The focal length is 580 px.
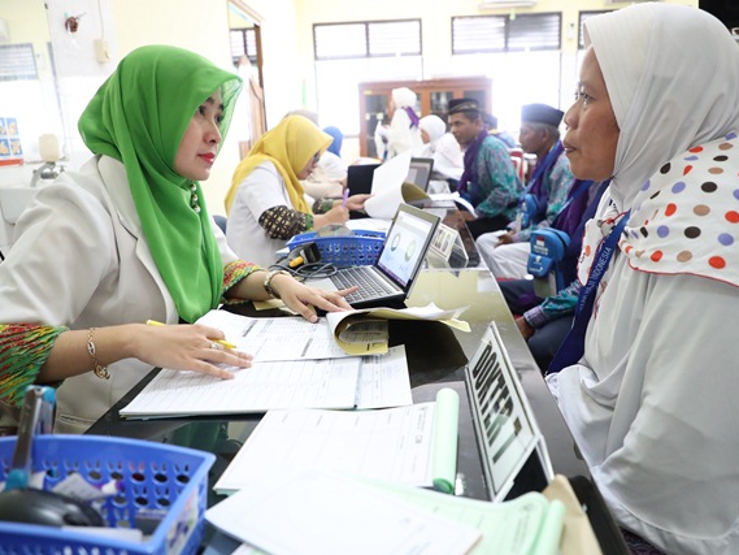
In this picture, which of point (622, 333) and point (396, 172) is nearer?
point (622, 333)

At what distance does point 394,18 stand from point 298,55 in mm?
1590

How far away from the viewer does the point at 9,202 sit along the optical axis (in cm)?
228

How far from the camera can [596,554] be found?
1.40 ft

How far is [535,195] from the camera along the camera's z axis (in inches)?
127

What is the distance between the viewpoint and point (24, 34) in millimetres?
2416

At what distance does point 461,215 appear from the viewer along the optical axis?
9.20 ft

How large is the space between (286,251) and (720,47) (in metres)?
1.51

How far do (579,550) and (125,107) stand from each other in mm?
1209

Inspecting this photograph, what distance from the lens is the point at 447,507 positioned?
536mm

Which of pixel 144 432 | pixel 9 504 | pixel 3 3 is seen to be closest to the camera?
pixel 9 504

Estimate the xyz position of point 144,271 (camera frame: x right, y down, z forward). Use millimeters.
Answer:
(-467, -13, 1203)

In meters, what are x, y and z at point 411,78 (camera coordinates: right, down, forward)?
(0.61, -2.90, 8.45)

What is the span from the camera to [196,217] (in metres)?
1.36

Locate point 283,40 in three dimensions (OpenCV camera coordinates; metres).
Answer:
(-1.17, -3.23, 7.92)

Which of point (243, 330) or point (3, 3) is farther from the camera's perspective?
point (3, 3)

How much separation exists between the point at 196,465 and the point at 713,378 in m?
0.69

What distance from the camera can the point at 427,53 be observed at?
29.5 ft

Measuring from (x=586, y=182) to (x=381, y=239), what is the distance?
0.95 metres

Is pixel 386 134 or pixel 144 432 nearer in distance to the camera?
pixel 144 432

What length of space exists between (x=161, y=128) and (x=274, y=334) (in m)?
0.53

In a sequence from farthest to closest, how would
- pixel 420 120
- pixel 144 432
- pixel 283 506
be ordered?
pixel 420 120
pixel 144 432
pixel 283 506

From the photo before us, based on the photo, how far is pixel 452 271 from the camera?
1.65 meters
